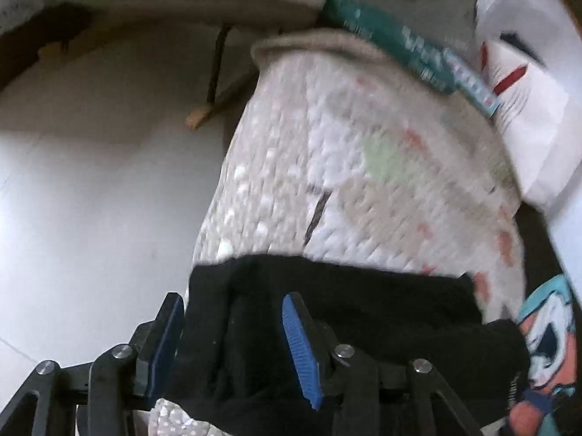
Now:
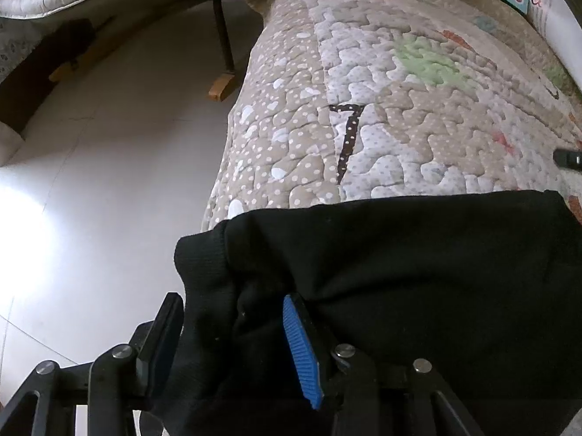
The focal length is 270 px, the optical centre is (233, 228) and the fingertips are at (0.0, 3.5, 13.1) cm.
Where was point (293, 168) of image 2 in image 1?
[274, 228]
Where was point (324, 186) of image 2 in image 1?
[294, 246]
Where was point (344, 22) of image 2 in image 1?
[332, 114]
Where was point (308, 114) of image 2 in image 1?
[291, 189]
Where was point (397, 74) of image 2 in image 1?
[360, 169]
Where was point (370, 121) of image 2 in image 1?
[334, 203]
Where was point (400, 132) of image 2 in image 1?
[351, 216]
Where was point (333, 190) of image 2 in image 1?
[300, 250]
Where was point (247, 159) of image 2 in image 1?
[238, 211]
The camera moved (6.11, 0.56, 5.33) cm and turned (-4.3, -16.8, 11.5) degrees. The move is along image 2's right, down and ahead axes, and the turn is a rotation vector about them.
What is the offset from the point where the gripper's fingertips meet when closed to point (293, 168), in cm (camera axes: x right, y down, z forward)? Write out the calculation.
Match in image 1: (274, 228)
Lens distortion: small
With the camera's turn undone = (274, 228) rotated by (4.3, 16.8, -11.5) degrees = (358, 189)
Shift in x = 358 - 293 = 65 px
Pixels from centre = 358 - 233 = 125 px
Depth = (focal length · move right - pixels from centre · move ahead) / shift = (270 · 6.11 - 125 · 5.33) / 65 = (1649.7 - 666.25) / 65 = 983.45 / 65 = 15.1 cm
Right of the camera ≈ 3.5 cm
Down from the camera ≈ -3.5 cm
From the fingertips = (right, down, depth) - fingertips = (3.5, -3.5, 15.1) - (0.0, 3.5, 13.1) = (3.5, -7.0, 2.0) cm
Between the fingers? no
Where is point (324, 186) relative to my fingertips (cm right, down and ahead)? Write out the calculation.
Match in image 1: (294, 246)
Lens distortion: small
With the camera's turn undone = (294, 246) rotated by (4.3, 16.8, -11.5) degrees = (386, 204)
Shift in x = 386 - 324 = 62 px
Pixels from centre = 386 - 233 = 153 px
Depth = (focal length · move right - pixels from centre · move ahead) / shift = (270 · 6.11 - 153 · 5.33) / 62 = (1649.7 - 815.49) / 62 = 834.21 / 62 = 13.5 cm
Right of the camera ≈ 4.8 cm
Down from the camera ≈ -2.2 cm
From the fingertips = (right, down, depth) - fingertips = (4.8, -2.2, 13.5) - (0.0, 3.5, 13.1) = (4.8, -5.7, 0.4) cm
Between the fingers? no
